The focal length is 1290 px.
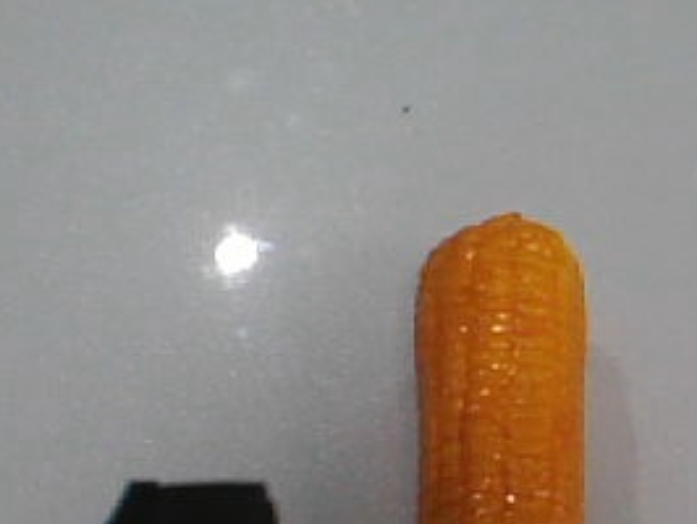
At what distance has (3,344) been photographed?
1.244ft

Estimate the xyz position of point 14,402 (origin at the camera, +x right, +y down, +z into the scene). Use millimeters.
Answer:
(-92, 38, 370)

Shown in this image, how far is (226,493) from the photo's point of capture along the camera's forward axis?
10.9 cm

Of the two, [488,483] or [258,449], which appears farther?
[258,449]

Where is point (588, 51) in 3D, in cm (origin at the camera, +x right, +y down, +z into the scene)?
(7.6, -6.7, 40.2)

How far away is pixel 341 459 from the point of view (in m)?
0.35

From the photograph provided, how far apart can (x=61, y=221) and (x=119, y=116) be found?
0.131 feet

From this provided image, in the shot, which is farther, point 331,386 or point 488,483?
point 331,386

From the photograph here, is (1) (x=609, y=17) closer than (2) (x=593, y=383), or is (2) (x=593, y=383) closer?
(2) (x=593, y=383)

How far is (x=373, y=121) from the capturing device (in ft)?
1.31

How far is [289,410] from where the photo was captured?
0.36m

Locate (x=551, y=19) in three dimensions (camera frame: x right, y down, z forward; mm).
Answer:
(65, -78, 410)

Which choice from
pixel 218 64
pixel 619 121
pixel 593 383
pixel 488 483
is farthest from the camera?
pixel 218 64

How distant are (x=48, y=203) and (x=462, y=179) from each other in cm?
12.5

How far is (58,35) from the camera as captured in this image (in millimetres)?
434

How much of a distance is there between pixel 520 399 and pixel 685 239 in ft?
0.30

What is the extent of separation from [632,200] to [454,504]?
0.12 metres

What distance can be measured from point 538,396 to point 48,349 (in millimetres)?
149

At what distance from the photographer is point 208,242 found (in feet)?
1.27

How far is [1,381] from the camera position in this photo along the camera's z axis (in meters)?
0.37

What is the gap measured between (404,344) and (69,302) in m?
0.10

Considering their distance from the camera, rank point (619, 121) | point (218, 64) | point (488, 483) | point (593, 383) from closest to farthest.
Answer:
point (488, 483) → point (593, 383) → point (619, 121) → point (218, 64)

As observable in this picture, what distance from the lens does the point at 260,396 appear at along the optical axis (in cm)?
36.0
